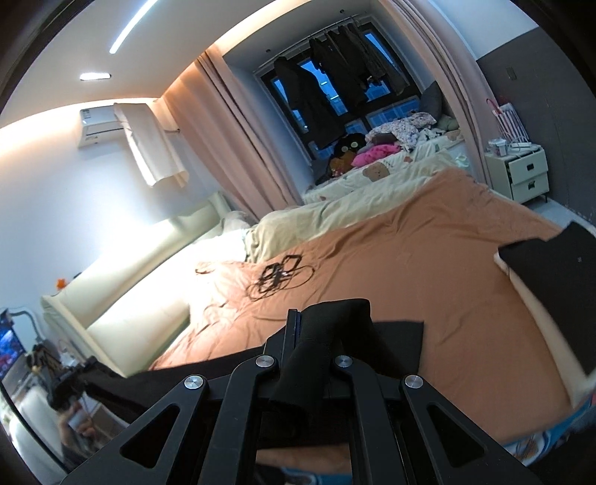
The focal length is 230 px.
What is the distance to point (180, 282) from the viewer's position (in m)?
1.343

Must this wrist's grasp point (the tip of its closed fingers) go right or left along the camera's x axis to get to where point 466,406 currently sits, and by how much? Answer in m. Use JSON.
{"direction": "right", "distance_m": 0.256}

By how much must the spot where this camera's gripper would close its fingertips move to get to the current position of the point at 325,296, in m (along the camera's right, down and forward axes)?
(0.080, 0.096, 0.659)

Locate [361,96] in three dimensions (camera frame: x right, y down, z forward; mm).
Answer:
(503, -1345, 1530)

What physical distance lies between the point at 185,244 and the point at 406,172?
155.5cm

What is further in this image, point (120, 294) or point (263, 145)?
point (263, 145)

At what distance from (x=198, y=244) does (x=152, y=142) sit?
0.934 meters

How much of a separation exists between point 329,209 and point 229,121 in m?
1.159

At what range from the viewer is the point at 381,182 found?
1.211m

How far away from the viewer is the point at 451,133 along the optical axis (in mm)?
1323

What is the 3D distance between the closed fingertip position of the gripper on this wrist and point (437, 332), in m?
0.399

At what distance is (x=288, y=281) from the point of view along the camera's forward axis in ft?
3.497

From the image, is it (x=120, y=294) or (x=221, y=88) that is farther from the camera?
(x=221, y=88)

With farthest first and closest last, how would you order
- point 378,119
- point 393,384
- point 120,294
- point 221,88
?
point 378,119 → point 221,88 → point 120,294 → point 393,384

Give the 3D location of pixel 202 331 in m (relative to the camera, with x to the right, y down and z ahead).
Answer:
(-0.506, 0.372, 1.058)

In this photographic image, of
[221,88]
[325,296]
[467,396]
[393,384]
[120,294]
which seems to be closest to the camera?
[393,384]

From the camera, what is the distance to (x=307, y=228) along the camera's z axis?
136.3 cm

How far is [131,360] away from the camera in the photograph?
876 millimetres

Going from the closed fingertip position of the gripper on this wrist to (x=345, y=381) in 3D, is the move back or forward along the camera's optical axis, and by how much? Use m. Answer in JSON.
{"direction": "back", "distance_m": 0.054}

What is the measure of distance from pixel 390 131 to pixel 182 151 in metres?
1.895

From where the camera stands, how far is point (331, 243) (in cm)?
105.8

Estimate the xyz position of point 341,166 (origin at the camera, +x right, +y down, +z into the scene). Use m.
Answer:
(0.360, -0.826, 1.968)

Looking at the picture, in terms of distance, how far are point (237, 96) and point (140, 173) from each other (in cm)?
101.5

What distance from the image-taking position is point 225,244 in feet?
5.033

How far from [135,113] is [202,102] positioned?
2.024 feet

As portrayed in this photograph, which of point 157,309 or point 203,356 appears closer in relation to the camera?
point 203,356

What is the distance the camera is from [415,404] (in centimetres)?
5.6
